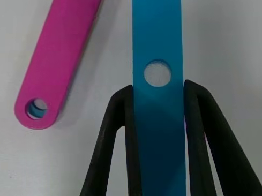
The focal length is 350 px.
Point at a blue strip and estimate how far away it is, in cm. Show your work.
Pixel: (156, 20)
Opposite edges: (133, 82), (183, 80)
Size in the image = sqrt((183 - 133)^2 + (82 - 80)^2) = 50 px
Actual size ≈ 1.9 cm
Depth = focal length * actual size / size in the image = 350 * 1.9 / 50 = 13.3 cm
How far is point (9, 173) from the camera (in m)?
0.160
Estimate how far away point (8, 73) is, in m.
0.165
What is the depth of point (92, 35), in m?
0.168
